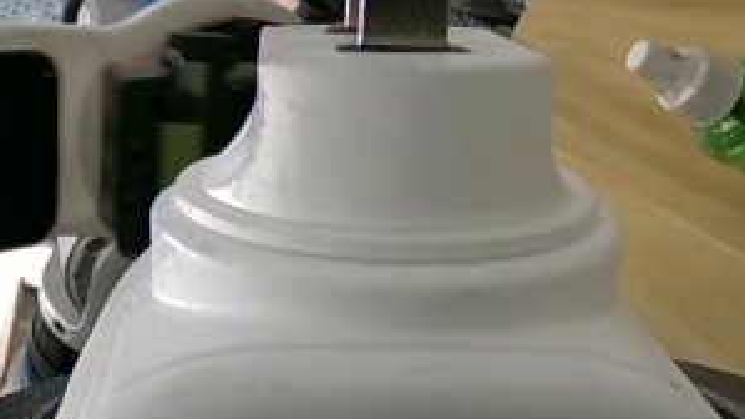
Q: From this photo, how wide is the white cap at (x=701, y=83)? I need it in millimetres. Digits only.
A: 24
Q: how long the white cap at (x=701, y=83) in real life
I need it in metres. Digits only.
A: 0.042
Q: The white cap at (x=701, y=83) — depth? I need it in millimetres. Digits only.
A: 358
